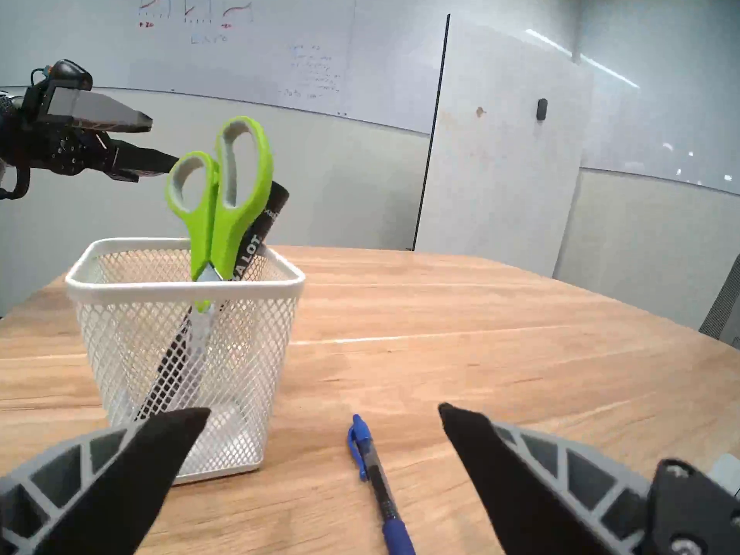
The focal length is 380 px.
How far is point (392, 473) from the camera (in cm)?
21.0
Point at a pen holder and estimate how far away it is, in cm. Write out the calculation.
Position in the image: (154, 356)
Edge pixels: (87, 352), (281, 369)
Size in pixels = sqrt((281 - 87)^2 + (369 - 352)^2) = 195 px
Actual size: about 8.2 cm
Depth = focal length * actual size / size in pixels = 380 * 8.2 / 195 = 16.0 cm
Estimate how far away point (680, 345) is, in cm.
48.8
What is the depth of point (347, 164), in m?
2.083
